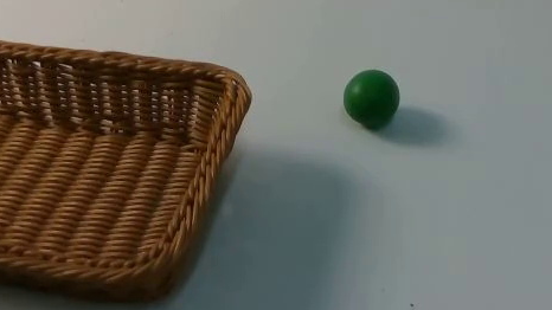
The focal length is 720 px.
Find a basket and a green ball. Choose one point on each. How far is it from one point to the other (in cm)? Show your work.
Basket: at (68, 163), depth: about 54.5 cm
Green ball: at (371, 92), depth: about 54.7 cm
Gap in the image plane: about 23.5 cm
Depth gap = 54.7 - 54.5 = 0.2 cm
Total distance = sqrt(gap in the image plane^2 + depth gap^2) = sqrt(23.5^2 + 0.2^2) = 23.5 cm
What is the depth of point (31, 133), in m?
0.572
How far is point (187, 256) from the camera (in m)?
0.493
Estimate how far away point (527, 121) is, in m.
0.566
